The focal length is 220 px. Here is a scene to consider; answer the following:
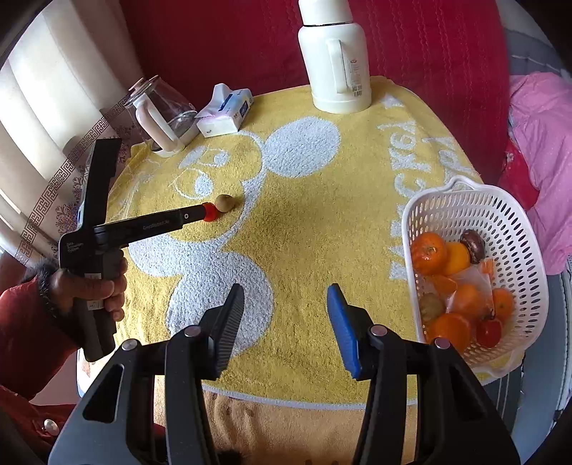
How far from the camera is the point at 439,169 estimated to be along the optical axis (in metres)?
0.25

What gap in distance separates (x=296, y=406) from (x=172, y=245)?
0.29 metres

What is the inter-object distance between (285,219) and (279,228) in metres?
0.01

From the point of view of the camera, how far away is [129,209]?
1.311 ft

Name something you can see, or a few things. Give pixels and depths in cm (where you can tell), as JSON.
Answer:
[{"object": "kiwi", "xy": [225, 203], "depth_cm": 30.5}, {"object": "persimmon", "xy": [210, 213]}, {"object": "white basket", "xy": [522, 250]}, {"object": "crumpled clear wrapper", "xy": [472, 283]}]

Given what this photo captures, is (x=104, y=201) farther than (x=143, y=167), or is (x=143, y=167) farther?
(x=143, y=167)

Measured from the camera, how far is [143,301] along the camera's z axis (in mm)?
284

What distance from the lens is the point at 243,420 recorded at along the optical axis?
6.83 inches

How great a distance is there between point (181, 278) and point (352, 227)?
0.24 metres

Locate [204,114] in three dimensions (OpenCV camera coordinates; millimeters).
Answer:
(-174, -265, 409)

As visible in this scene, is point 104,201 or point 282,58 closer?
point 104,201

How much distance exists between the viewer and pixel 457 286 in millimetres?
146

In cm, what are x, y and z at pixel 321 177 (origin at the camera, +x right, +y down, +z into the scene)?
(5.4, -8.2, 30.4)

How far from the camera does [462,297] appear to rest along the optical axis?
0.14 m

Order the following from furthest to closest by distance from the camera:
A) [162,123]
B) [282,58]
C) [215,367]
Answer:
[282,58] > [162,123] > [215,367]

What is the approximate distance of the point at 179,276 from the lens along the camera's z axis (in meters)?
0.29

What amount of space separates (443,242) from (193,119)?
21.92 inches

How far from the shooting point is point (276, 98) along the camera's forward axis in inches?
17.87
